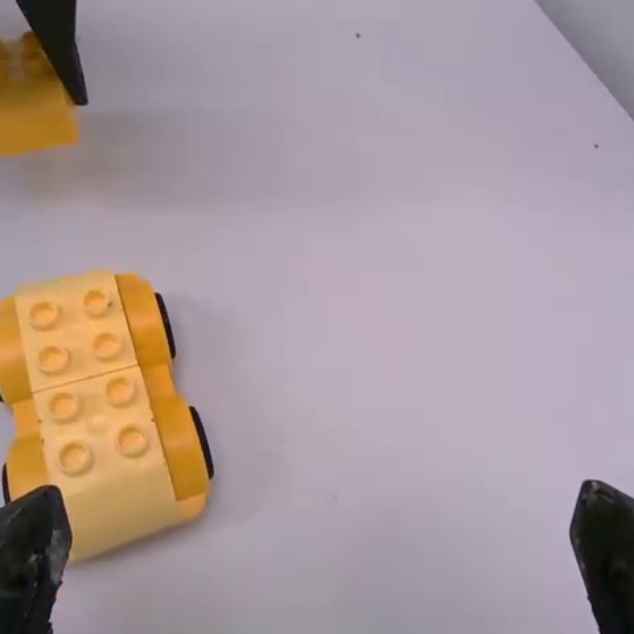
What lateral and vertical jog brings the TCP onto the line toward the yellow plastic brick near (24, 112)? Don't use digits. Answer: Left by eleven centimetres / up by six centimetres.
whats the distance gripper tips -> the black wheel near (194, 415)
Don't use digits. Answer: Nine centimetres.
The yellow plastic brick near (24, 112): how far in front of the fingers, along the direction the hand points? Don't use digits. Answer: Fourteen centimetres.
